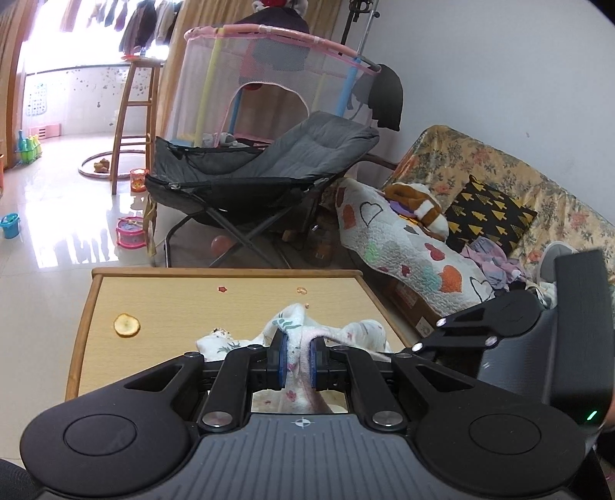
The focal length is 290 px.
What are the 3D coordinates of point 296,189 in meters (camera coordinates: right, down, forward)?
(-0.033, -0.260, 0.936)

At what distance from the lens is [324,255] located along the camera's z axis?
1.48 meters

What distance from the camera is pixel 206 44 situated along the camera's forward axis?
1.16 m

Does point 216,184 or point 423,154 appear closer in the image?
point 216,184

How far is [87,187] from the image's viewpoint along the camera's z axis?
1583 mm

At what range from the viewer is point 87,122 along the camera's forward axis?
264.8 cm

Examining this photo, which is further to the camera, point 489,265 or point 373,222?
point 373,222

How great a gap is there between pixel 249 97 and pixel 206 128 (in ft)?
4.45

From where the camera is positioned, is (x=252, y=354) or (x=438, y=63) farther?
(x=438, y=63)

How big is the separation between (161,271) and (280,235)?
1.19 metres

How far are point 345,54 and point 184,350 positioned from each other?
147.3 centimetres

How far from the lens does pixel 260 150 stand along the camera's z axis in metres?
1.27

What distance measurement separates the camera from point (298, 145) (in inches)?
48.04

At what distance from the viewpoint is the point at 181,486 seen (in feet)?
0.12

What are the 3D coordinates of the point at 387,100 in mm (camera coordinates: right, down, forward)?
(473, -968, 1427)

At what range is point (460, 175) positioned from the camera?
1.34 meters

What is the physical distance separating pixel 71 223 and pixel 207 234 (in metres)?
0.84
